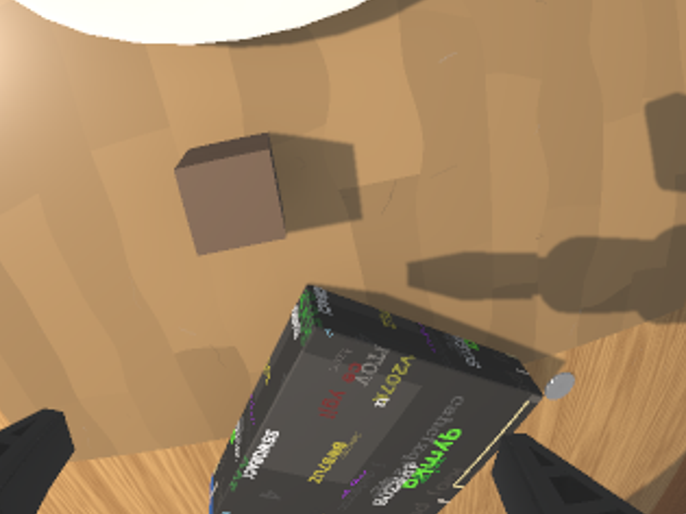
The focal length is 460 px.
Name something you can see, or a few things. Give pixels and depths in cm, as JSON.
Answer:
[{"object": "box", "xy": [364, 425], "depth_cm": 19.8}, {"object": "coin", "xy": [558, 386], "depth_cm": 25.9}, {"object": "cube", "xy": [231, 194], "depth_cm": 14.7}]

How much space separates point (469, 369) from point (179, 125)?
16.0 cm

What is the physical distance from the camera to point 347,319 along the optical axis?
188 mm

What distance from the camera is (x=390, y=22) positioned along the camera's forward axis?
159 millimetres

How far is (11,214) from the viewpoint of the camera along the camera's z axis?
0.163m

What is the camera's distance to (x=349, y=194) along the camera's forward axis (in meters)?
0.187

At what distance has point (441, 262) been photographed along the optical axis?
0.681ft

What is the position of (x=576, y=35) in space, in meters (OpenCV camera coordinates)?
(0.102, -0.098, 0.169)

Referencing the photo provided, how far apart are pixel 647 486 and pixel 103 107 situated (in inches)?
21.81

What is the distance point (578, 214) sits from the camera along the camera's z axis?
8.21 inches

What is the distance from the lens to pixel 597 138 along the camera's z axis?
192 millimetres

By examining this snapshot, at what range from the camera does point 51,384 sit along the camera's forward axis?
203mm

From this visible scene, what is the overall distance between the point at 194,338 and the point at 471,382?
128mm

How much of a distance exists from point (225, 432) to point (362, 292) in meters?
0.110

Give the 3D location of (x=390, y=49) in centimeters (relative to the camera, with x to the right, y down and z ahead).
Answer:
(1.8, -7.9, 16.4)
